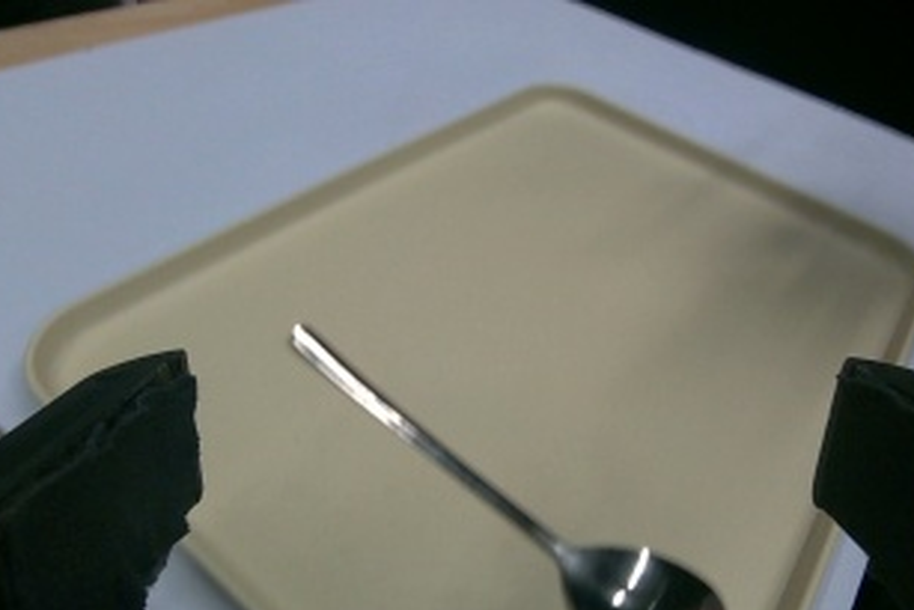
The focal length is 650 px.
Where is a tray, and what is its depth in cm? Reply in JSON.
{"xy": [647, 269], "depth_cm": 33.0}
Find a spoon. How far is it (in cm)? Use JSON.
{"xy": [486, 498], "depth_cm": 22.4}
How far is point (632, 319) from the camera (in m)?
0.301
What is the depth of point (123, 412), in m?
0.073
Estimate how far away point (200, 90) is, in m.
0.392
